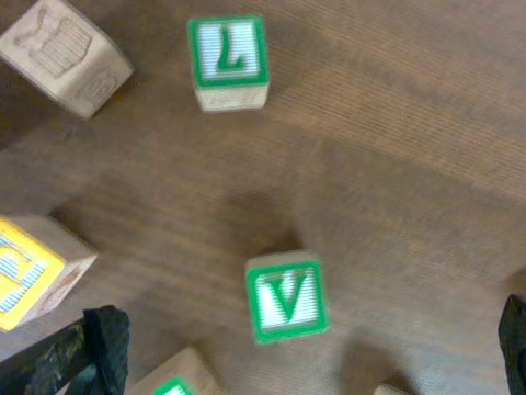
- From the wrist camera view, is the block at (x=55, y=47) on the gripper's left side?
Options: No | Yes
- Yes
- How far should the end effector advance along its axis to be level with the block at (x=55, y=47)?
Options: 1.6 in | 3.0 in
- 3.0 in
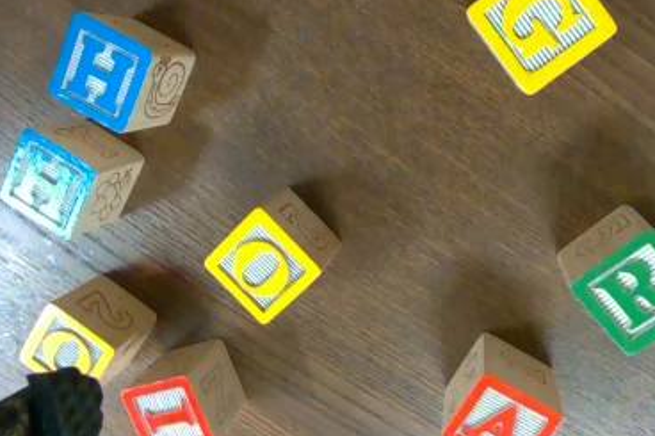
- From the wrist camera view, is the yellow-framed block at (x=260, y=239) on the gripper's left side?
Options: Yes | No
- Yes
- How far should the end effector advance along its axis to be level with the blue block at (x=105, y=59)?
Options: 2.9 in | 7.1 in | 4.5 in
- 4.5 in
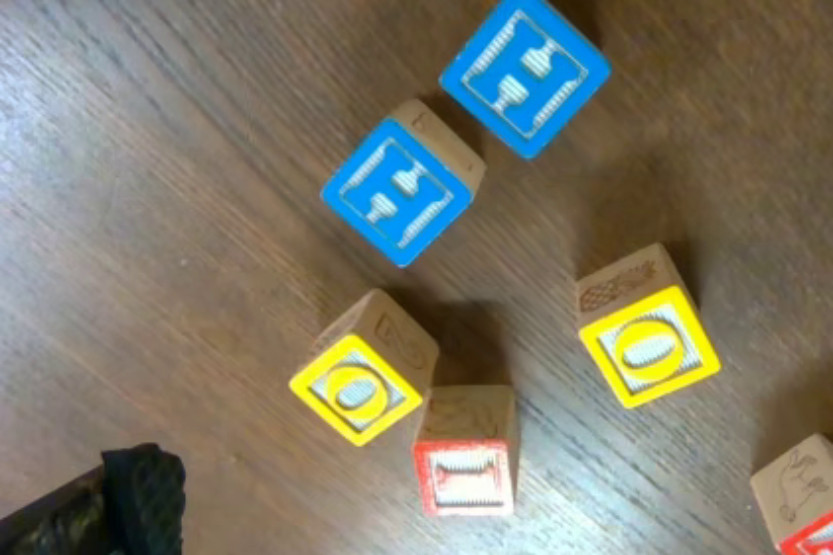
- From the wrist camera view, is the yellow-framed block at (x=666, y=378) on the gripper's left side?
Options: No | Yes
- No
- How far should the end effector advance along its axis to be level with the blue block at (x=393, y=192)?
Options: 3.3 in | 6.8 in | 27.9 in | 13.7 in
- 3.3 in
